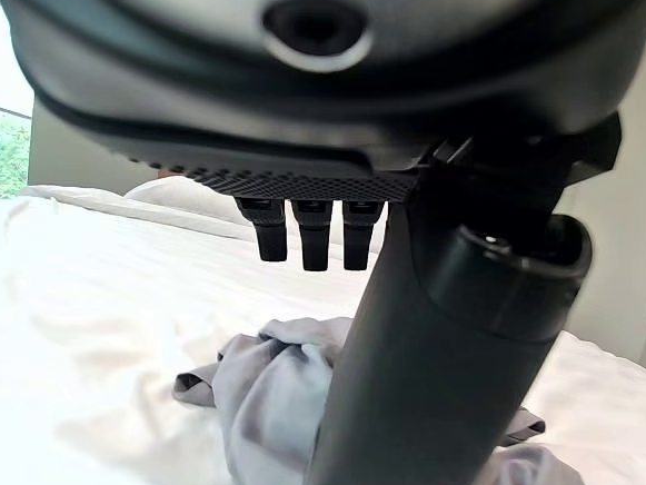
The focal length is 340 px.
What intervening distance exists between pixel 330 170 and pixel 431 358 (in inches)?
1.69

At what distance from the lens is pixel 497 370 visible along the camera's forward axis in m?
0.058

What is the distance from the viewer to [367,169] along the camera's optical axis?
2.74 inches

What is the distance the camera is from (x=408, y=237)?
0.063 metres

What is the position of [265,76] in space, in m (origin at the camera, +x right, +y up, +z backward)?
(-0.009, 0.026, -0.055)

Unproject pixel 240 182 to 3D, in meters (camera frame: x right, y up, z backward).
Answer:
(-0.019, 0.014, -0.083)

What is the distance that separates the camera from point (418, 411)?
0.215 feet

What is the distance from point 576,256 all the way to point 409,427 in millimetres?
46

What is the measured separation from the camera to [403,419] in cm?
6.7

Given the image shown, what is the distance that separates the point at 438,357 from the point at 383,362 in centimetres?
1.2

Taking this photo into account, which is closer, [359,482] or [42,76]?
[42,76]

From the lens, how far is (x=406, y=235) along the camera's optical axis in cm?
6.4

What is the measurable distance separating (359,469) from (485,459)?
1.11 inches

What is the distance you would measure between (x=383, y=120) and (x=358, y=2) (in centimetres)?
1.7

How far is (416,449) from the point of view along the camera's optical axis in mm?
68

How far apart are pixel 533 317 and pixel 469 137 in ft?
0.107

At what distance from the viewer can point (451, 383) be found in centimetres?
6.1

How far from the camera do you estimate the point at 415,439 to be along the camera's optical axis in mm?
67

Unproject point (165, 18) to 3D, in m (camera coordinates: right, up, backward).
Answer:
(-0.021, 0.030, -0.050)

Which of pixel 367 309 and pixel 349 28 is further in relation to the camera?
pixel 367 309
